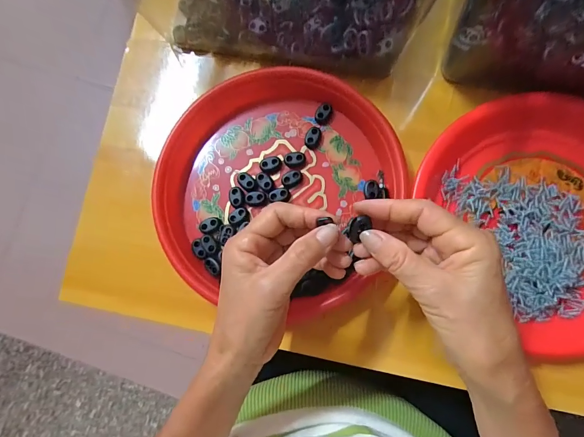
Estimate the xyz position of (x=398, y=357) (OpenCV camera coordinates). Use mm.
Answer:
(101, 132, 314)

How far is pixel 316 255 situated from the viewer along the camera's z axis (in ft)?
0.744

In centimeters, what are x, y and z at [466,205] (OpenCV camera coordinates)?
(16.8, -1.3, 32.5)

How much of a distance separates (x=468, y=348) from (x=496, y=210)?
0.176m

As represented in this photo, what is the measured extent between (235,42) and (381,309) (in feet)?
1.047

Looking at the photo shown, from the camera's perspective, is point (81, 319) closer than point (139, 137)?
No

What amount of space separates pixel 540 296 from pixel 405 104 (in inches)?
12.01

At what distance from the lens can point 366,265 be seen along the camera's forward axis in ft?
0.806

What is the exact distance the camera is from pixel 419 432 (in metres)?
0.335

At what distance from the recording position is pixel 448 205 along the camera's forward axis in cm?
32.9

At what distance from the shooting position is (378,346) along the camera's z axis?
0.320 m

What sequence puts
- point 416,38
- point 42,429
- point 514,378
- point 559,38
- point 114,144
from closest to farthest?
1. point 514,378
2. point 559,38
3. point 114,144
4. point 416,38
5. point 42,429

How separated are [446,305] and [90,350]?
0.946 m

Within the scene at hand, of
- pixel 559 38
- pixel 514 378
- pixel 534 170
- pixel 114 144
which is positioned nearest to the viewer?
pixel 514 378

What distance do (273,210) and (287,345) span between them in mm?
153

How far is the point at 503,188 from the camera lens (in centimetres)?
32.1

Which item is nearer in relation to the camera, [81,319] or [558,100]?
[558,100]

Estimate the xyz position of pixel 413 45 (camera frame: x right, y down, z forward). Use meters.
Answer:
(0.161, -0.229, 0.457)

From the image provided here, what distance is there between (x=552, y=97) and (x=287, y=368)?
0.378m

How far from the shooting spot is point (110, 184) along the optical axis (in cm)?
40.0

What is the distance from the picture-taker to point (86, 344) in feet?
2.852

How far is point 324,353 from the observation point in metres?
0.327

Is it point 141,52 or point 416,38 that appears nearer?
point 141,52
